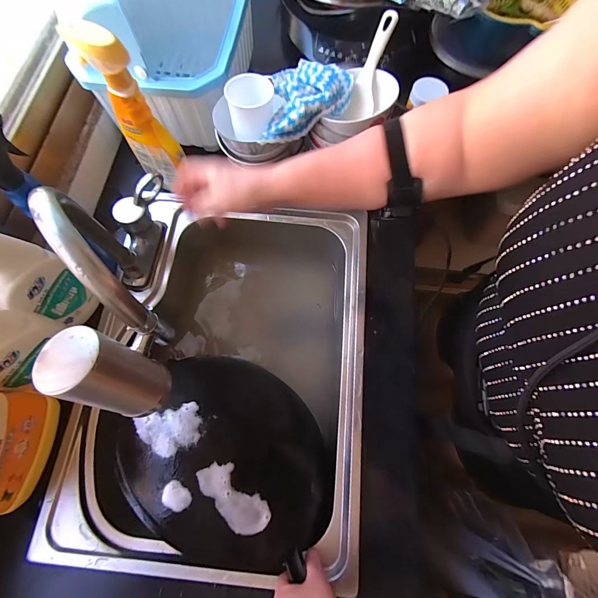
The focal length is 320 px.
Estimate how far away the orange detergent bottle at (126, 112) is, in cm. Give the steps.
Edge pixels: (66, 20), (170, 189)
Actual size: about 30.1 cm
Size in the image = sqrt((170 - 66)^2 + (189 - 20)^2) = 198 px
Depth = focal length * actual size / size in the image = 320 * 30.1 / 198 = 48.6 cm
